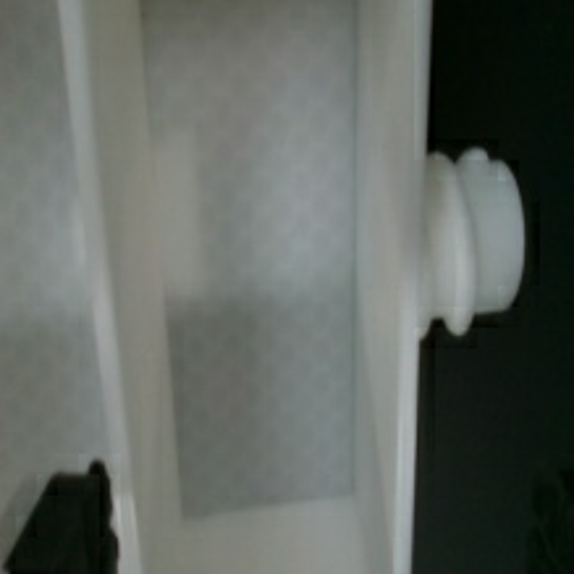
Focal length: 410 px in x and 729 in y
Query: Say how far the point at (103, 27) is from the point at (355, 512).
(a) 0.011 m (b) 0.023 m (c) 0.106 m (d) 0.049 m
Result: c
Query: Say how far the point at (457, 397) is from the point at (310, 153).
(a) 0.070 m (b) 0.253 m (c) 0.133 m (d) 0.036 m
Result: a
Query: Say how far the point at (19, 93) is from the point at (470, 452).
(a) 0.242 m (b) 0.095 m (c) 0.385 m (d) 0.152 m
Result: d
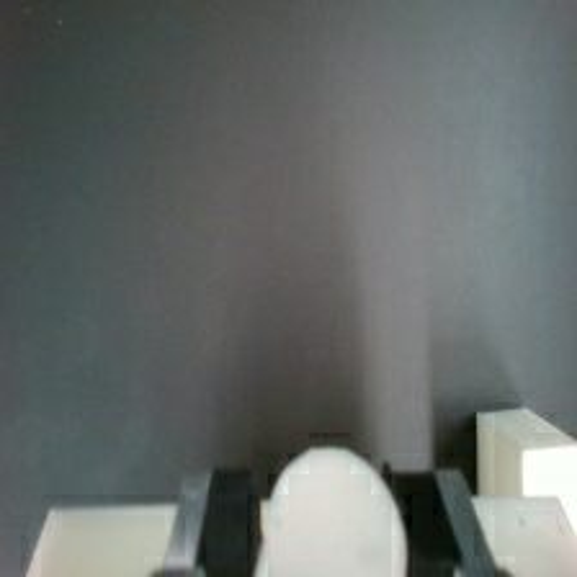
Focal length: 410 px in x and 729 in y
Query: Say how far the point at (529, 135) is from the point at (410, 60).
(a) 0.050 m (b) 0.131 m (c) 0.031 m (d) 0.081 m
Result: a
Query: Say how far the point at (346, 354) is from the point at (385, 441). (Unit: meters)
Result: 0.025 m.
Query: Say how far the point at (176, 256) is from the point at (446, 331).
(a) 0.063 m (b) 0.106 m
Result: b
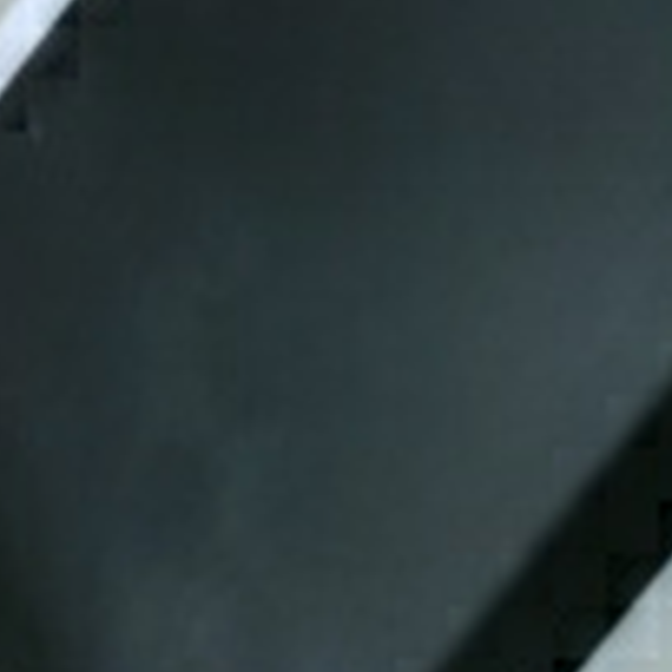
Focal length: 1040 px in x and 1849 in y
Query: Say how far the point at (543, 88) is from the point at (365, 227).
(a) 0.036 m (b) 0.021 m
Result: a
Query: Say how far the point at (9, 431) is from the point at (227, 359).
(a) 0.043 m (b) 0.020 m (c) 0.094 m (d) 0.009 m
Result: a
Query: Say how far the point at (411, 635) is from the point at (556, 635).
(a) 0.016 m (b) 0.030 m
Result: b
